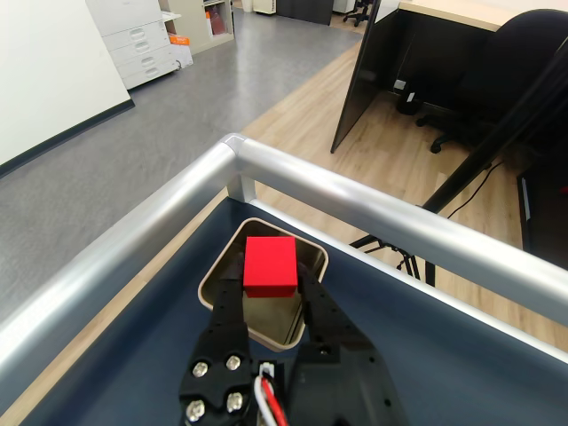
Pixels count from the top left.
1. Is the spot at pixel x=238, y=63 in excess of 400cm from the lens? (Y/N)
N.
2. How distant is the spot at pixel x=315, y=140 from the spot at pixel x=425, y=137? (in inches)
36.0in.
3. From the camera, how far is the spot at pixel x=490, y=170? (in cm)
152.5cm.
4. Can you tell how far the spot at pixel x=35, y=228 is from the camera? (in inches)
46.5in.
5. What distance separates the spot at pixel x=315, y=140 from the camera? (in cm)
172.3cm.
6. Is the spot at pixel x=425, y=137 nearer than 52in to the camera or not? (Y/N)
N.
